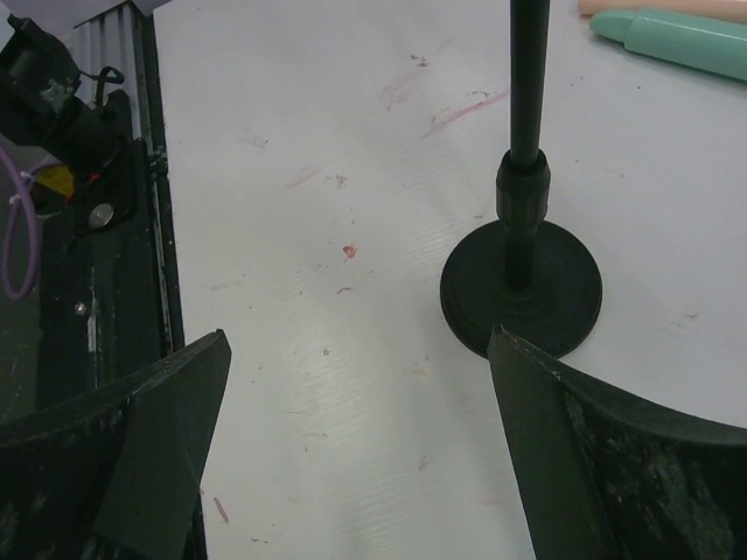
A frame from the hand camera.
Give the distance from the end effector fingertips to the stand at [519, 274]. Report lengths in centimeters.
17.4 cm.
